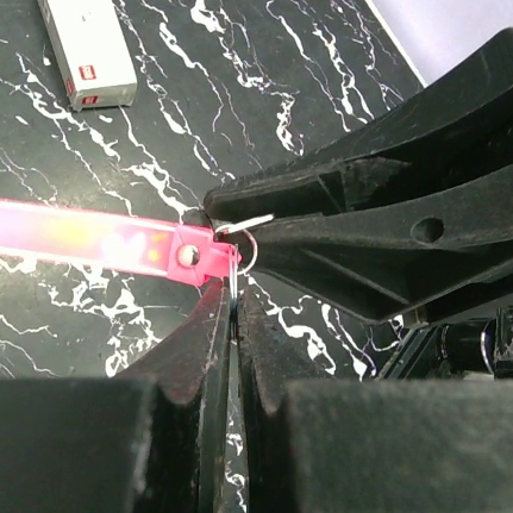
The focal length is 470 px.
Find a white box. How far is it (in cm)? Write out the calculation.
Pixel: (76, 6)
Opposite edges: (53, 45), (120, 24)
Span in the image = sqrt((120 - 53)^2 + (45 - 24)^2) = 70 px
True span: about 5.9 cm
Depth = focal length * true span / span in the image = 470 * 5.9 / 70 = 39.6 cm
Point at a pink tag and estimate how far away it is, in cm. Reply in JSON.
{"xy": [182, 254], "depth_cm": 15.3}
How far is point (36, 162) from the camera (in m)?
0.380
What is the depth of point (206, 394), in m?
0.060
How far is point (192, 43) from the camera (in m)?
0.471
